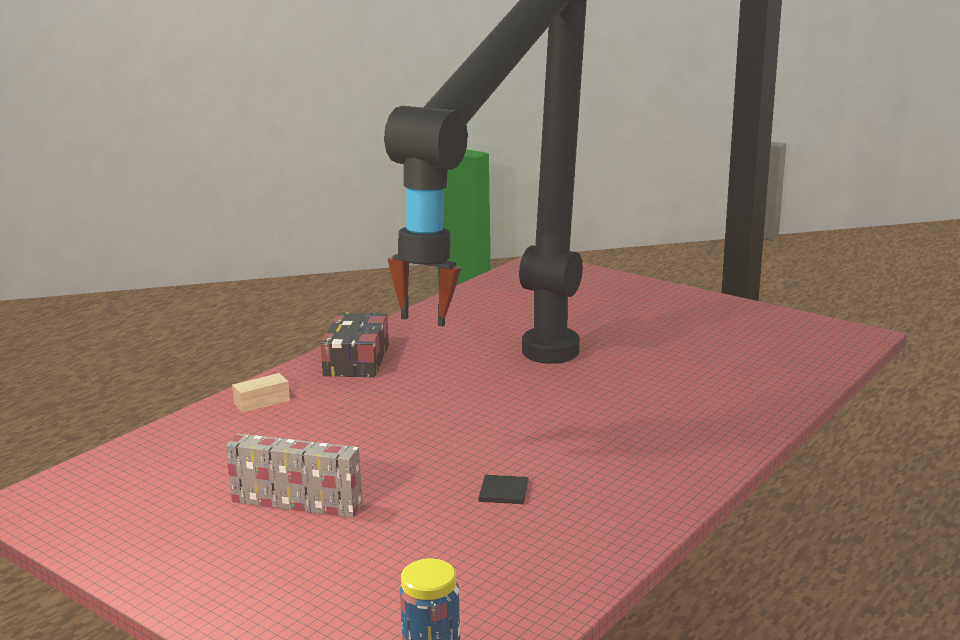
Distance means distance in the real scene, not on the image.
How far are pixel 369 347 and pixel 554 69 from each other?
23.02 inches

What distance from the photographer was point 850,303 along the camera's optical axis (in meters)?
4.01

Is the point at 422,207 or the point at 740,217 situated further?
the point at 740,217

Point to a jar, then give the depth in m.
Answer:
(429, 601), 1.191 m

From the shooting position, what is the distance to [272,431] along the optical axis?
6.034 ft

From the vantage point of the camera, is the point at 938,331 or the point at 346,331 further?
the point at 938,331

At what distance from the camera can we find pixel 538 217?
2020 mm

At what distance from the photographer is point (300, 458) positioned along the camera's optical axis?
1573 millimetres

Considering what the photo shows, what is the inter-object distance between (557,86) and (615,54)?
2518 mm

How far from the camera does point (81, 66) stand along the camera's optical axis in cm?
396.7

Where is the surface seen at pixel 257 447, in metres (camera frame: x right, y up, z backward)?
(-0.315, -0.180, -1.590)

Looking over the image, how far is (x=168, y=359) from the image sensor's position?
144.20 inches

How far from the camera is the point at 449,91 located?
1627 millimetres

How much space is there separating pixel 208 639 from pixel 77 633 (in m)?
1.16

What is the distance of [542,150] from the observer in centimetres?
198.9

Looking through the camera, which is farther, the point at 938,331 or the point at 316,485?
the point at 938,331

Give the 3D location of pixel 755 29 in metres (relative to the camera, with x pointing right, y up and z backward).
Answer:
(0.846, 0.892, -3.453)

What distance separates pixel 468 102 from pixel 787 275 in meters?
2.92

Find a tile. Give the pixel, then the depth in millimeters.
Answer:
[503, 489], 1637 millimeters
